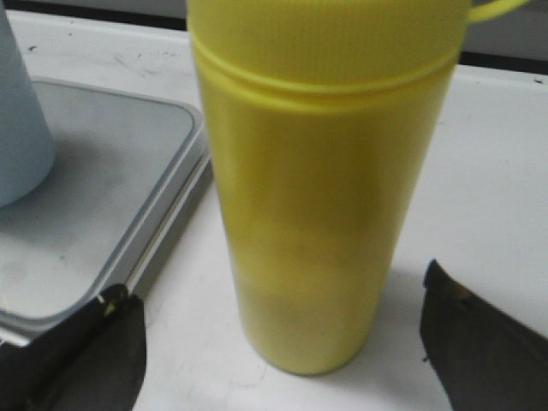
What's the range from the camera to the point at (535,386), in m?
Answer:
0.07 meters
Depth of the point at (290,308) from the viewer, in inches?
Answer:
6 inches
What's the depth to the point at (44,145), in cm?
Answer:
21 centimeters
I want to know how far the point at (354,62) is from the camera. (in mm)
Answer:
77 millimeters
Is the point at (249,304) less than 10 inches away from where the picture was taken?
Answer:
yes
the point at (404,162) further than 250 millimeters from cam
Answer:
no
